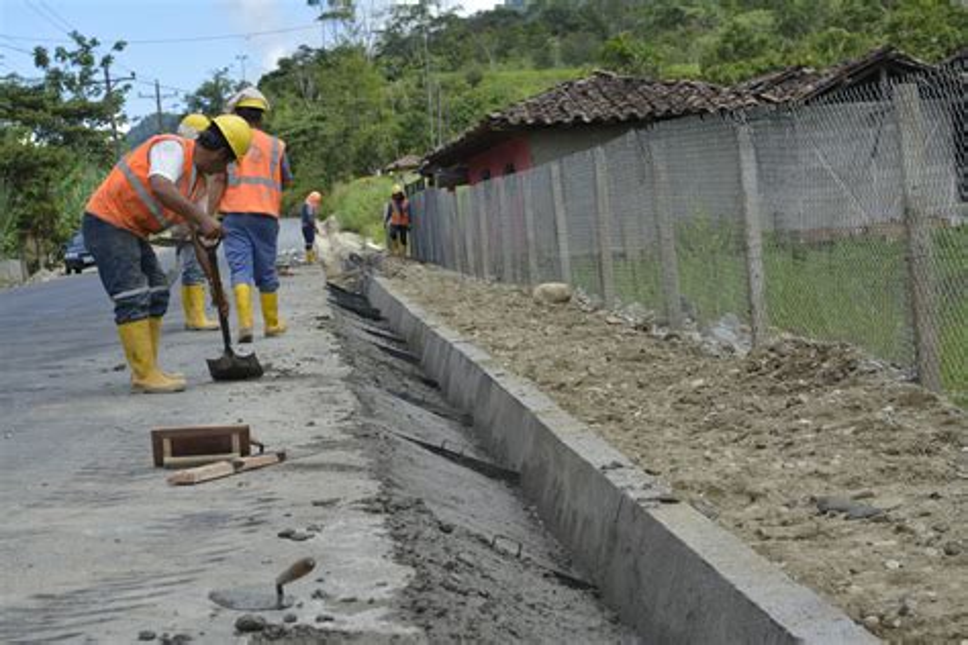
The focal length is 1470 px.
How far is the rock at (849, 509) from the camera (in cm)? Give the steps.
Opposite edges: (813, 501), (884, 513)
True span ≈ 26.6 cm
Span in the image = sqrt((884 - 813)^2 + (513 - 501)^2) = 72 px
Distance = focal length * true span / span in the image = 1470 * 26.6 / 72 = 543.1 cm
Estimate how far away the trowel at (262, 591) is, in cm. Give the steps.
Opposite edges: (210, 600), (316, 560)
True span ≈ 32.3 cm
Span in the image = sqrt((316 - 210)^2 + (600 - 560)^2) = 113 px
Distance = focal length * true span / span in the image = 1470 * 32.3 / 113 = 420.2 cm
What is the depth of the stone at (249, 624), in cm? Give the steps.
Opposite edges: (234, 624), (267, 623)
True span ≈ 9.0 cm
Span in the image = sqrt((267 - 234)^2 + (624 - 623)^2) = 33 px
Distance = focal length * true span / span in the image = 1470 * 9.0 / 33 = 400.9 cm
